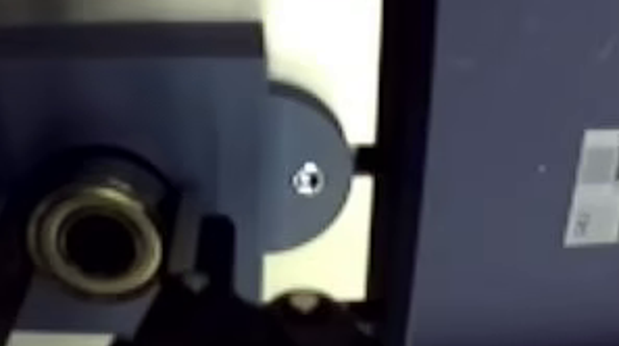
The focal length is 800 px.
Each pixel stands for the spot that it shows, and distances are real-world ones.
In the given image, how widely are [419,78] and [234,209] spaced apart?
5.1 centimetres

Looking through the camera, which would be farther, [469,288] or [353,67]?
[469,288]

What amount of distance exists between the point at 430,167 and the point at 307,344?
0.214ft

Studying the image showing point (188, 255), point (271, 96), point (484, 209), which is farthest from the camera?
point (484, 209)

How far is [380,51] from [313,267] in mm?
64

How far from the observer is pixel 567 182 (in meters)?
0.208

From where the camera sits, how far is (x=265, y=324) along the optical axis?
12.9 cm

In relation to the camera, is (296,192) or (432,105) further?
(296,192)

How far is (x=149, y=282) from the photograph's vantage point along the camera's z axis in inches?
6.80

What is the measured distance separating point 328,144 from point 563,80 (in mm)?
62

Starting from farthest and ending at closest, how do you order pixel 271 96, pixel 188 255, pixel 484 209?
pixel 484 209
pixel 271 96
pixel 188 255

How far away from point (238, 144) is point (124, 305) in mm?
51

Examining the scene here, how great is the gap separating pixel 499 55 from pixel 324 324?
0.093 metres

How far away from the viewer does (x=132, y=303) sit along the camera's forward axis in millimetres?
190

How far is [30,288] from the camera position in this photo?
185 millimetres

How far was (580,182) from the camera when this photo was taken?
0.208 m

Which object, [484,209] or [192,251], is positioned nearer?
[192,251]

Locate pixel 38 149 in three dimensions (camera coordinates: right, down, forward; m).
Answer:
(-0.060, -0.005, 0.170)

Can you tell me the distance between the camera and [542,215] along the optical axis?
0.212 meters

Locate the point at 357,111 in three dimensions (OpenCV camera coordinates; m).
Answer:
(0.012, -0.015, 0.200)

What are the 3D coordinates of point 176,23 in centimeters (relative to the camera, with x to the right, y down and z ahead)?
(-3.1, -3.4, 18.1)

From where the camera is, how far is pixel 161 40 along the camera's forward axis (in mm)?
171

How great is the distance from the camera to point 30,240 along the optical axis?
16.6 centimetres
